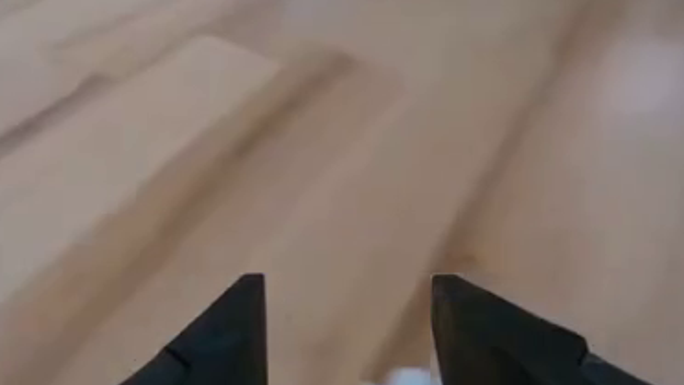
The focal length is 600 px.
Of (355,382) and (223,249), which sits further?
(223,249)

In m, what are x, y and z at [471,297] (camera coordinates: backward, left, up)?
(-0.095, -0.020, -0.016)

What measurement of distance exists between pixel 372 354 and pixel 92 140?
120 mm

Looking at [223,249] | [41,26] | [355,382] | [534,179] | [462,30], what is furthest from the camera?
[462,30]

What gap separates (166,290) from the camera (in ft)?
0.551

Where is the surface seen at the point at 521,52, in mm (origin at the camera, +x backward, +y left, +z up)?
(-280, -83, 65)

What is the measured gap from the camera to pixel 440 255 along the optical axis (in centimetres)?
19.2

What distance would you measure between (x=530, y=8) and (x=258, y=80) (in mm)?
157

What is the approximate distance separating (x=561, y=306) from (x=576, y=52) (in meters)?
0.152

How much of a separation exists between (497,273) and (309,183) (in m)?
0.068

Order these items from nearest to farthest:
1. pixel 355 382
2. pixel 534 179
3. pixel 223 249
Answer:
pixel 355 382 → pixel 223 249 → pixel 534 179

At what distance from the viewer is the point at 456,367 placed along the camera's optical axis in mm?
92

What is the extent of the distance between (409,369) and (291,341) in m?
0.033

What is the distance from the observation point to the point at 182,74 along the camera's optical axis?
235mm

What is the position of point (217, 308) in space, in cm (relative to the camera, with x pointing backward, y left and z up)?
(-8.5, 1.8, -1.7)

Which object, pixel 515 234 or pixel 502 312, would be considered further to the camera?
pixel 515 234

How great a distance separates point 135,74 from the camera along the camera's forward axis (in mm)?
230

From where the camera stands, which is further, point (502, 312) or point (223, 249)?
point (223, 249)

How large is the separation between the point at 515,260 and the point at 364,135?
0.071 metres

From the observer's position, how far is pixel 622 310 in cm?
18.7

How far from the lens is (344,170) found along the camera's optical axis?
8.31 inches

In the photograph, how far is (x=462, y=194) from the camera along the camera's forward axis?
21.2 centimetres

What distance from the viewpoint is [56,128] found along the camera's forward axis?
0.672 ft
